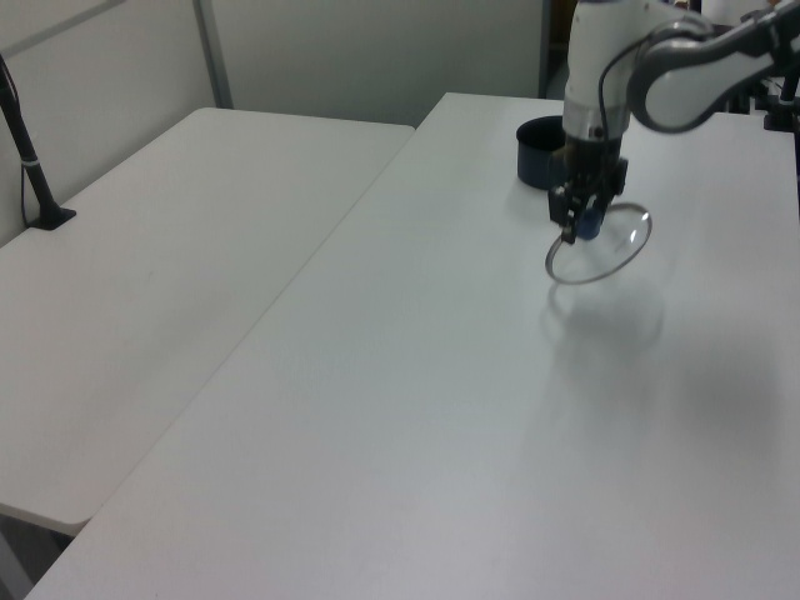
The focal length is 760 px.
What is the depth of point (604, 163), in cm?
102.4
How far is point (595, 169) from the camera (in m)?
1.029
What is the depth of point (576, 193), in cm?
106.5
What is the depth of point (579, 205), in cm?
107.6
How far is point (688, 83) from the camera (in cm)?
83.2
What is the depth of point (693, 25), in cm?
89.3
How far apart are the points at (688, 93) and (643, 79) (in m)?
0.051
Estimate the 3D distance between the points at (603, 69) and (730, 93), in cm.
15.7
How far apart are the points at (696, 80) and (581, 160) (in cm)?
21.8
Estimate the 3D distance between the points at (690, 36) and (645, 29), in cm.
6.3
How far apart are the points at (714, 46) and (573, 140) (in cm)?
23.6
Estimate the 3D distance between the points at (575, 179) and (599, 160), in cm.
4.4
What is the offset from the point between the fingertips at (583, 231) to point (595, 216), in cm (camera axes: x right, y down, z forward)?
2.0, -2.3, 0.5
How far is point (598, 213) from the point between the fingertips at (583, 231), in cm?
3.5
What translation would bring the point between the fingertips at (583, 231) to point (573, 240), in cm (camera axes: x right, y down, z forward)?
-2.1, 1.5, -2.6
